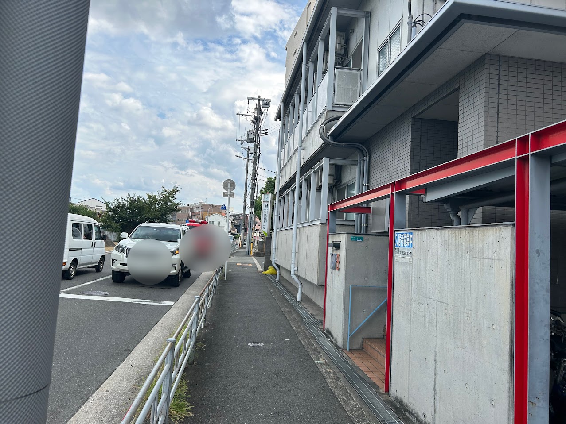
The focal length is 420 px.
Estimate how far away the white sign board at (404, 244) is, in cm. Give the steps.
Endpoints: (404, 231), (404, 257)
Real size ≈ 31.3 cm
Apparent size = 257 - 231 = 26 px
Distance = focal length × real size / apparent size = 420 × 31.3 / 26 = 505.6 cm
